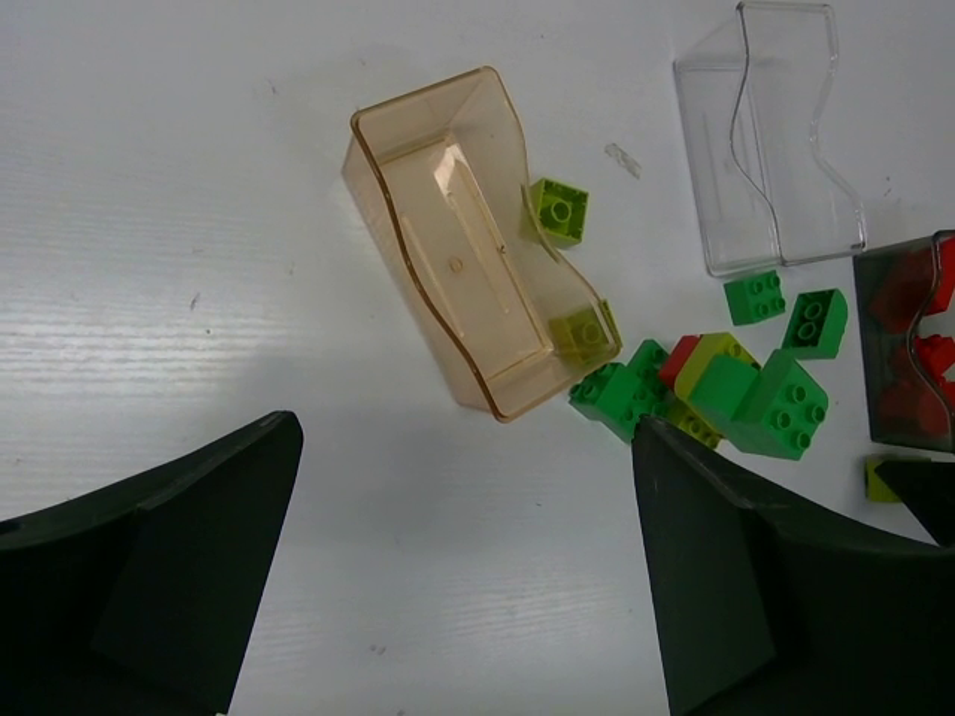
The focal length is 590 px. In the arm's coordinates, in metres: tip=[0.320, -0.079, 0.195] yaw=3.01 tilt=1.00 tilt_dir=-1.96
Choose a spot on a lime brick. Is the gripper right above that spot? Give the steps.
Lime brick: at (560, 209)
Spot straight below the gripper: (343, 414)
Error right in the image ≈ 0.122 m
Error up in the image ≈ 0.123 m
Image right, in the arm's axes = (cos(yaw), sin(yaw)) = (cos(3.01), sin(3.01)) = (-0.991, 0.131)
Image up, in the arm's axes = (-sin(yaw), cos(yaw)) = (-0.131, -0.991)
Move = error right × image right + error up × image up = 0.122 × (-0.991, 0.131) + 0.123 × (-0.131, -0.991) = (-0.137, -0.106) m
New position = tip + move = (0.320, -0.079) + (-0.137, -0.106) = (0.183, -0.185) m
Length of the move = √((-0.137)² + (-0.106)²) = 0.173 m
Lined up (within 0.02 m)? 0.173 ≥ 0.02, so no
